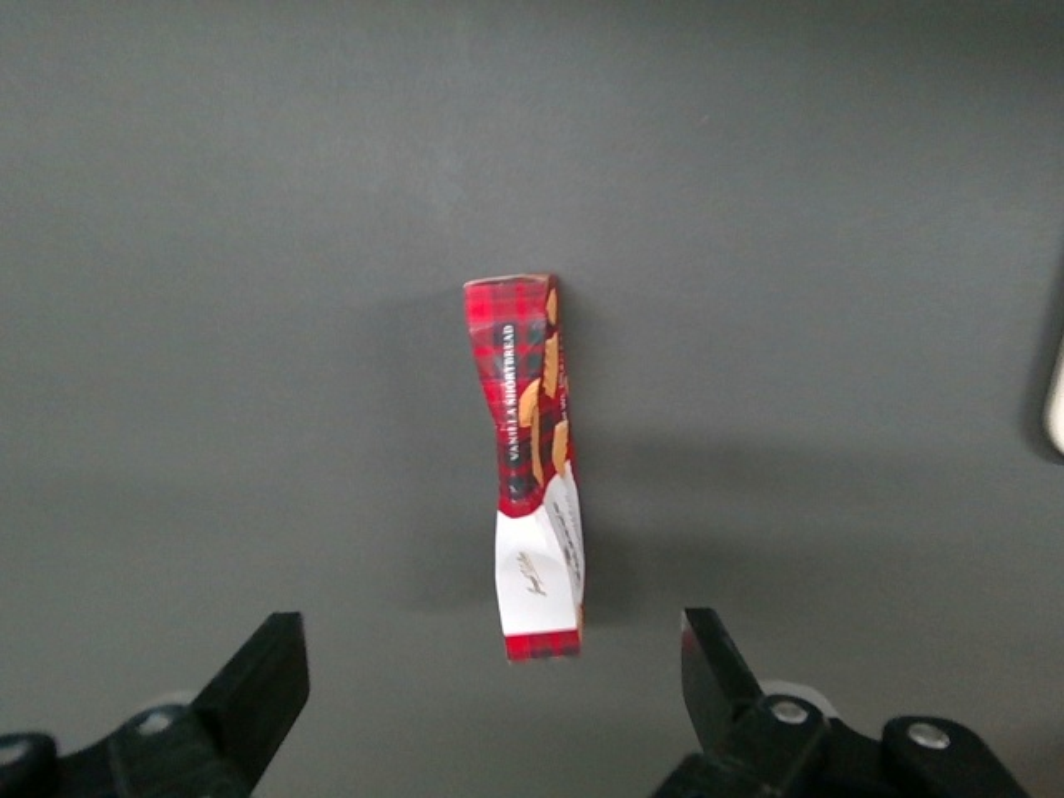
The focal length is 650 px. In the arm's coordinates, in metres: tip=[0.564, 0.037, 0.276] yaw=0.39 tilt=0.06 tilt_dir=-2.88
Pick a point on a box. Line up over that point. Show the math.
Box: pixel (532, 466)
Going straight down, the gripper lands at: (531, 454)
Offset right in the image ≈ 0.000 m
Offset up in the image ≈ -0.008 m
Image right, in the arm's axes = (cos(yaw), sin(yaw)) = (cos(0.39), sin(0.39)) = (0.925, 0.380)
Image up, in the arm's axes = (-sin(yaw), cos(yaw)) = (-0.380, 0.925)
Move = offset right · image right + offset up · image up = 0.000 · (0.925, 0.380) + (-0.008) · (-0.380, 0.925) = (0.003, -0.007) m
Target = tip + move = (0.564, 0.037) + (0.003, -0.007) = (0.567, 0.030) m
Distance to move = √(0.003² + (-0.007)²) = 0.008 m
Lined up before moving (within 0.02 m)? 0.008 < 0.02, so yes
